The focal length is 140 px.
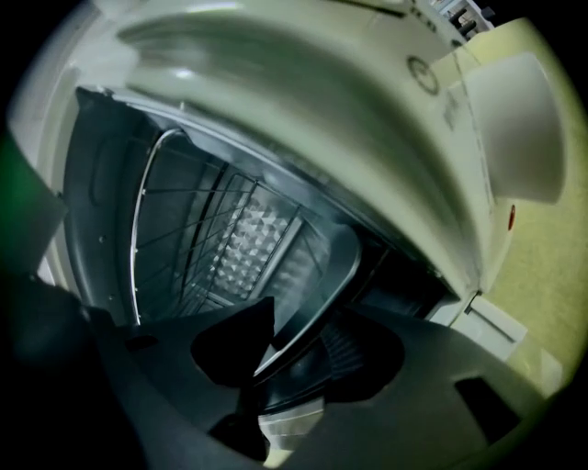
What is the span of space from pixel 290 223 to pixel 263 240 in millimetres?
67

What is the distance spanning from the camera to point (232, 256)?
0.28 metres

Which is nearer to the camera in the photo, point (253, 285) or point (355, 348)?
point (355, 348)

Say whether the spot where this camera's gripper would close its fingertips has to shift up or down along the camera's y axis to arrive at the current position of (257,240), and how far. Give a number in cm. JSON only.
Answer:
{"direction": "up", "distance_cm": 3.5}

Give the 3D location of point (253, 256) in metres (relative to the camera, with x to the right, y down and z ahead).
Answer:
(-0.091, 0.052, 0.287)

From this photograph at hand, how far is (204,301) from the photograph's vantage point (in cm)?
28.4

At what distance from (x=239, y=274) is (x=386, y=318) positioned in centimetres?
30.2

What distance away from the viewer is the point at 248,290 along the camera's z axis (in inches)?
12.04

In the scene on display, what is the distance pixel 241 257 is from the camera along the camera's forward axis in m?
0.29

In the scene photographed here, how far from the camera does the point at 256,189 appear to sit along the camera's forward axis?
0.829 feet

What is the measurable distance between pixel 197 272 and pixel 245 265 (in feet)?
0.40

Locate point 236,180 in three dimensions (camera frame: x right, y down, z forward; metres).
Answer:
(-0.113, -0.099, 0.244)

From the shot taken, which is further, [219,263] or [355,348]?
[219,263]

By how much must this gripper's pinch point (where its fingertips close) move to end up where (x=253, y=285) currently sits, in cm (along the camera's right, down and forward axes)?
(-9.3, 7.3, 19.8)

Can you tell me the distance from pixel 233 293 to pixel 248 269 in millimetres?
81

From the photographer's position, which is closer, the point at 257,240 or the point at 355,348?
the point at 355,348

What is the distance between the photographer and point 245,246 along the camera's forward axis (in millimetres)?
280

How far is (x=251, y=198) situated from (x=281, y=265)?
154 millimetres

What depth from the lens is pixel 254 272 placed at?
296 millimetres

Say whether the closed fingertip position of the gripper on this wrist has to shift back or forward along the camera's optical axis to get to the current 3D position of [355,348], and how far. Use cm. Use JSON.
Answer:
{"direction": "back", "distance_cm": 4.7}

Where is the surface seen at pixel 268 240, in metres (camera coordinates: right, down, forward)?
(-0.056, 0.018, 0.281)

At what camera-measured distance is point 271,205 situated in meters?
0.26

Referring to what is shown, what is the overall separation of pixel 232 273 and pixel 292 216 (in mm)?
187

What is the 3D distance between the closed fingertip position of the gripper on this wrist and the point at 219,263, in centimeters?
24.4

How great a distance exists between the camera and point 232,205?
0.837 feet
